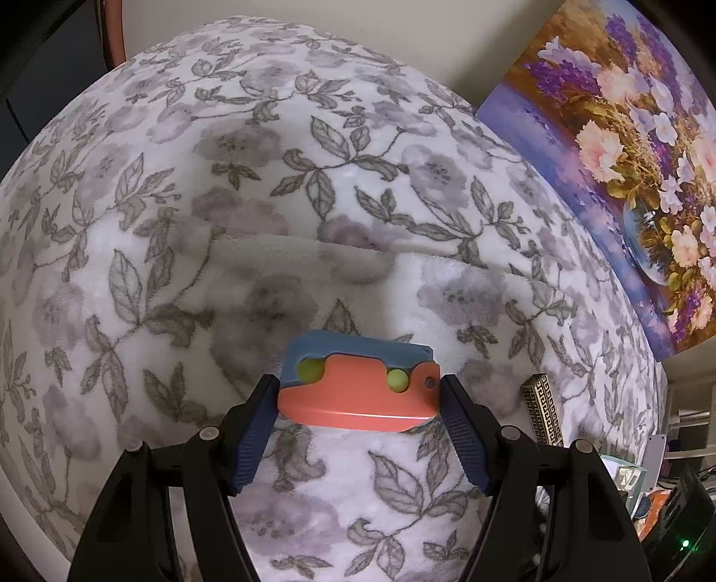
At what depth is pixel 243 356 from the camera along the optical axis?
0.138 m

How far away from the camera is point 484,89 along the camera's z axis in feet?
0.855

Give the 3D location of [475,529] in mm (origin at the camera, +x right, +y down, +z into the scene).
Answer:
(90, 167, 142)

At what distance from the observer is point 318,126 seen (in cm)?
19.2

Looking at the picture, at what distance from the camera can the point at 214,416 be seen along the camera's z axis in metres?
0.125

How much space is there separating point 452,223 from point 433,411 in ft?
0.484

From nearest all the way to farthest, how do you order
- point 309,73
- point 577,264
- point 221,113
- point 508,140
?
point 221,113
point 309,73
point 577,264
point 508,140

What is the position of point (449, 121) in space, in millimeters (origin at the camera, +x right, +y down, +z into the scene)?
(103, -207, 242)

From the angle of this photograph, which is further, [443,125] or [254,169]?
[443,125]

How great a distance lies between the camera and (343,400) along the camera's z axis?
4.05 inches

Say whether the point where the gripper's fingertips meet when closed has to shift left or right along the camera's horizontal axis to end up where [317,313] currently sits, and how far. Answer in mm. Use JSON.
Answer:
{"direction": "left", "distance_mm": 22}

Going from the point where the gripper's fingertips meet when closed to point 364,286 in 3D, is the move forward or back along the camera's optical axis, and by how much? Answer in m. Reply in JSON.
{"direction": "forward", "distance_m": 0.034}

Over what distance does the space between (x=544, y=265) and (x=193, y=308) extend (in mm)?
288

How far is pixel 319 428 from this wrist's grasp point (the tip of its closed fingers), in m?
0.038

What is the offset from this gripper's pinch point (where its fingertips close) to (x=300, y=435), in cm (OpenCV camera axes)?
(-3.0, 3.4, 0.5)

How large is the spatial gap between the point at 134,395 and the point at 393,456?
0.513ft

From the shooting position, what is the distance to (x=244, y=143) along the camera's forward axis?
0.561ft

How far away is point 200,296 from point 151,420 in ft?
0.259

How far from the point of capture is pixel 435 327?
172mm

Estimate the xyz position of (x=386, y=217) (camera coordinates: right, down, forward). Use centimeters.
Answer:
(2.1, -6.3, 18.3)

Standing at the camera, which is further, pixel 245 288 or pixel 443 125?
pixel 443 125

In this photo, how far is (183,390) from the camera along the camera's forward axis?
4.88 inches

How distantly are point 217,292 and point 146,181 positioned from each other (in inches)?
4.52

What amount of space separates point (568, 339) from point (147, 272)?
0.343 meters

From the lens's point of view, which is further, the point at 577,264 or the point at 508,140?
the point at 508,140

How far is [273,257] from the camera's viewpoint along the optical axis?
0.152 meters

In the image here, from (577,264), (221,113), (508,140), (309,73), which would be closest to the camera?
(221,113)
